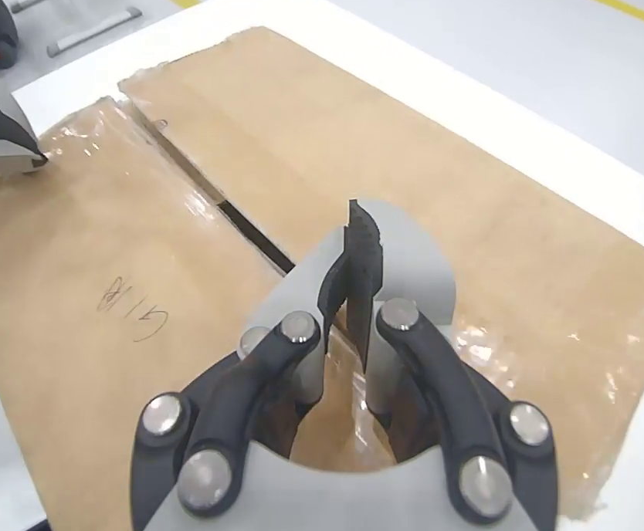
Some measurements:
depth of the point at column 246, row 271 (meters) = 0.162
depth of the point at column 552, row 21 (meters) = 1.465
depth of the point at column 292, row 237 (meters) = 0.163
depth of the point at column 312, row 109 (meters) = 0.216
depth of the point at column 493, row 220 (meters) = 0.151
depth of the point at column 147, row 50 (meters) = 0.557
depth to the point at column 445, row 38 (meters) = 1.467
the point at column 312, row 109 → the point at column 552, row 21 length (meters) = 1.915
